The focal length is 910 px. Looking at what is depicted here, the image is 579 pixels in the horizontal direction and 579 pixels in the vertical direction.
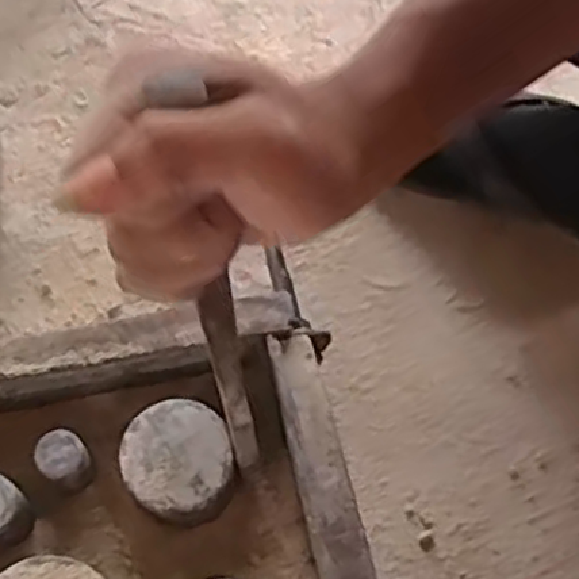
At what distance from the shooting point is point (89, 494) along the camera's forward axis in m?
0.502

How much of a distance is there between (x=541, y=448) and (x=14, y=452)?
33.2 cm

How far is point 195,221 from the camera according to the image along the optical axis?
0.285 meters

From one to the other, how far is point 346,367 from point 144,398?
0.157 metres

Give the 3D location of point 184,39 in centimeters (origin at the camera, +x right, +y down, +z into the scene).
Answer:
(-8.9, -20.8, 76.8)

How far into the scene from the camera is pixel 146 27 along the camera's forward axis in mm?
769

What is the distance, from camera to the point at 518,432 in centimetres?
60.5

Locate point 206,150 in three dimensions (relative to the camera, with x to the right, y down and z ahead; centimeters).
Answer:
(-2.3, -3.8, 25.5)

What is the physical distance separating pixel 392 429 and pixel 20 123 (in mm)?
372

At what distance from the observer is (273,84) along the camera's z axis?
286 mm

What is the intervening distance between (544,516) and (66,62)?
49.5cm

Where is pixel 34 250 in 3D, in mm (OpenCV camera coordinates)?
(-186, -28, 655)

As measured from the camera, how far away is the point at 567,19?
34.5 centimetres

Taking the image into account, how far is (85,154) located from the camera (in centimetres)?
26.5

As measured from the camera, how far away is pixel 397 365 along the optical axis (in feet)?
2.054

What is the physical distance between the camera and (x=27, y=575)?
0.436 metres
